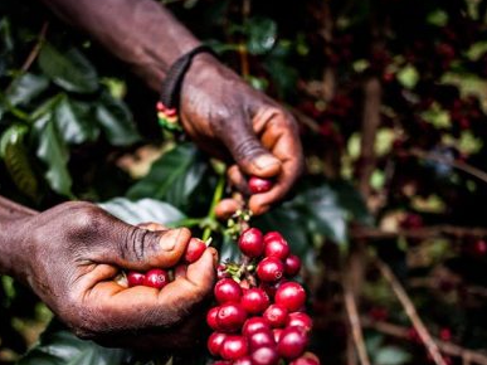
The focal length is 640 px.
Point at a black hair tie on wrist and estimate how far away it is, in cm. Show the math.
Position in the image: (175, 89)
Edges: (162, 129), (200, 44)
Size in the image = √((200 - 162)² + (129 - 44)²) = 93 px
Physical size ≈ 6.3 cm
Depth = focal length × physical size / size in the image = 640 × 6.3 / 93 = 43.4 cm
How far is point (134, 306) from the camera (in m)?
0.313
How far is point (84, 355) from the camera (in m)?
0.385
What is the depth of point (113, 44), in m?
0.462
